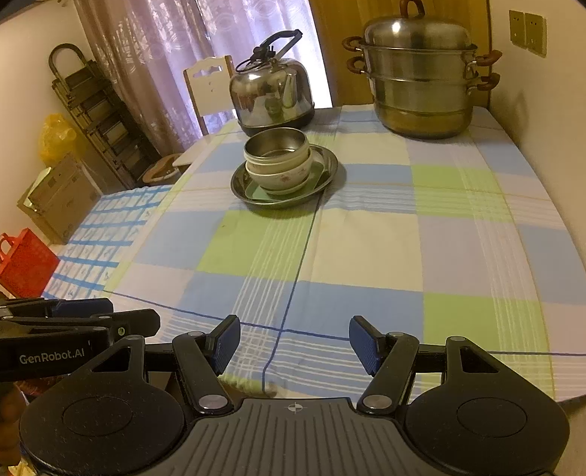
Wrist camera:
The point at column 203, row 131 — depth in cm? 182.6 centimetres
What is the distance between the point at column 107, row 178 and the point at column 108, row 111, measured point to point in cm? 61.3 centimetres
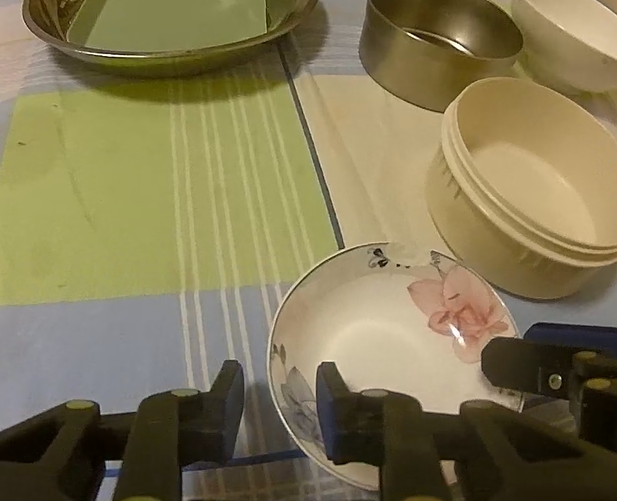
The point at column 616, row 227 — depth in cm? 22.0 centimetres
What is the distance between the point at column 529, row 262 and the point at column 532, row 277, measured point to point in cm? 1.1 centimetres
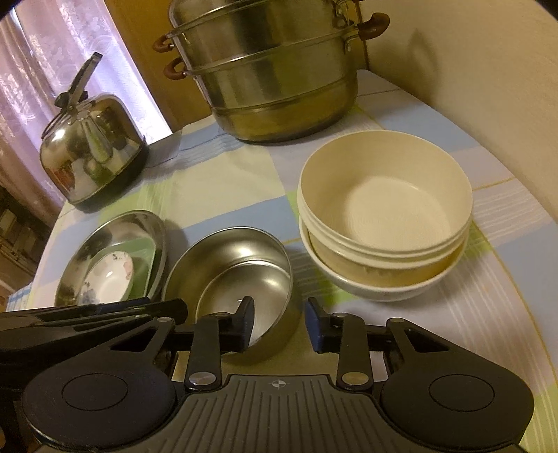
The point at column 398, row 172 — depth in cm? 19.3 centimetres
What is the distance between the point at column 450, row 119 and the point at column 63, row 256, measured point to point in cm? 73.4 centimetres
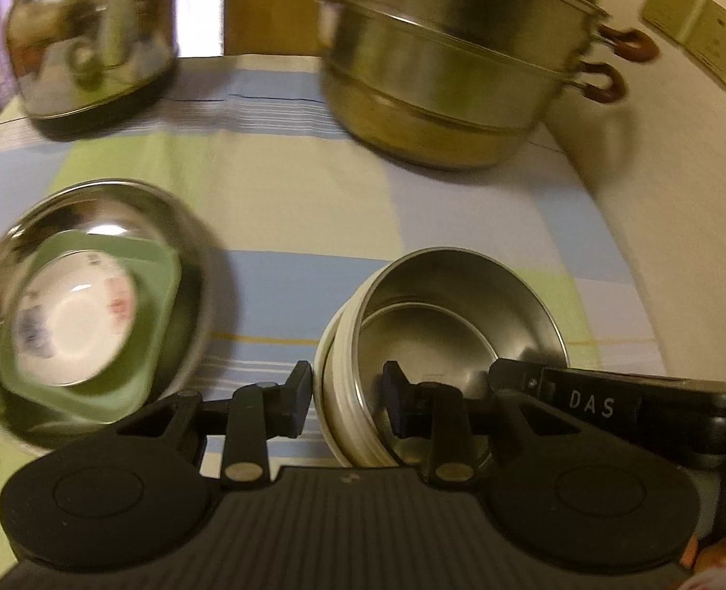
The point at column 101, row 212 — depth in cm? 21.9 centimetres
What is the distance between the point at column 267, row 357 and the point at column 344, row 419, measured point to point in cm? 10.8 centimetres
